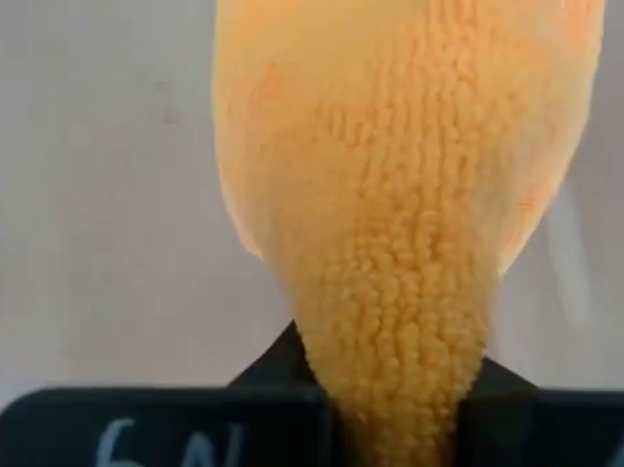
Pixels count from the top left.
distance the cloth at column 413, row 208 and point column 303, row 144
Answer:
approx. 20 mm
I need the actual distance from point column 191, row 107 to point column 318, row 374, not the on-screen one.
Answer:
approx. 152 mm
Give me the depth of the cloth at column 413, row 208.
Answer:
approx. 64 mm
Taking point column 303, row 144 as the closer one, how much farther is point column 107, row 371?
Answer:
approx. 110 mm
Need depth of point column 191, row 107 from the camera.
Answer:
approx. 185 mm
What's the camera's distance to point column 318, row 374?
Answer:
approx. 63 mm
i need the depth for point column 438, row 24
Answer:
approx. 69 mm
